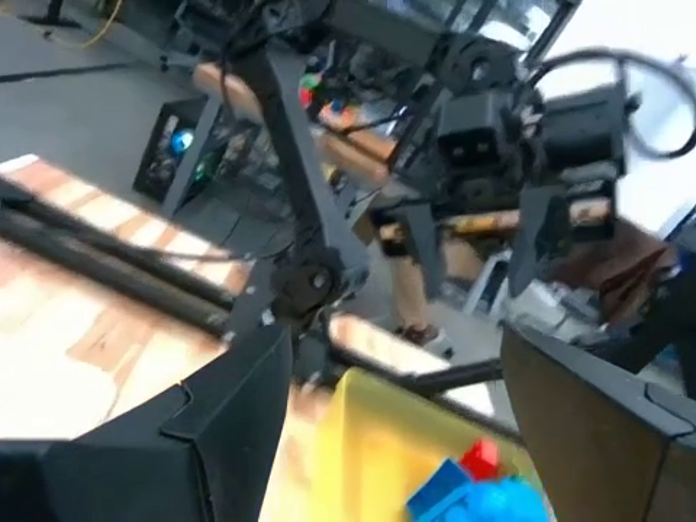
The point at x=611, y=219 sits 31.7 cm from the camera.
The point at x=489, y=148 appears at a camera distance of 33.0 cm.
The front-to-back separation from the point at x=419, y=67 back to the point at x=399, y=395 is 9.1 cm.
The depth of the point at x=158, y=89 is 375.9 cm.
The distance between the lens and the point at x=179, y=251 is 64.3 cm.
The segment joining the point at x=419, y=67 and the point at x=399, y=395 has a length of 34.0 cm.
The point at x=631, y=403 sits 6.5 cm from the camera.
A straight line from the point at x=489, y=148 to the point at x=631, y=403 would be 28.9 cm long.
